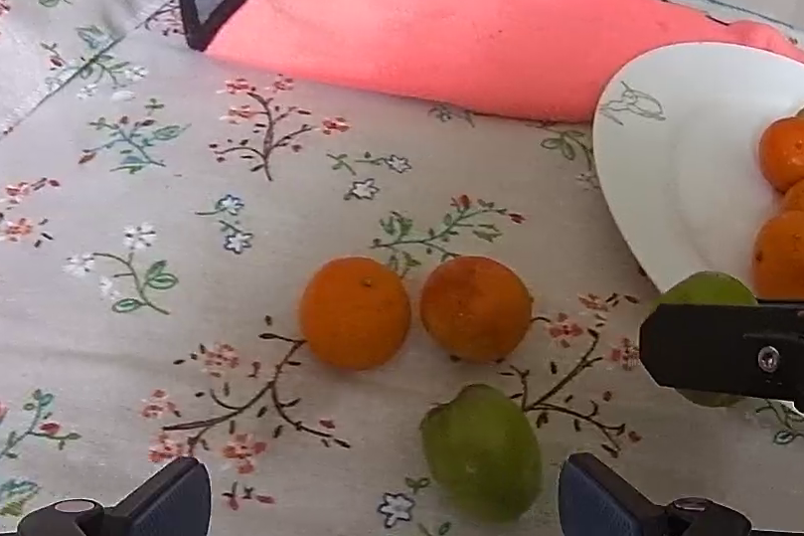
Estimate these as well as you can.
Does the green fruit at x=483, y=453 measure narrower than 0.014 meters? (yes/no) No.
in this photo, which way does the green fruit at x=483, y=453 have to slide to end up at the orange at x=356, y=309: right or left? Left.
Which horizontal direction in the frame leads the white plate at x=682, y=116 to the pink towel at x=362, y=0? Left.
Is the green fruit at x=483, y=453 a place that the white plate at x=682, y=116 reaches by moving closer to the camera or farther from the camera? Closer.
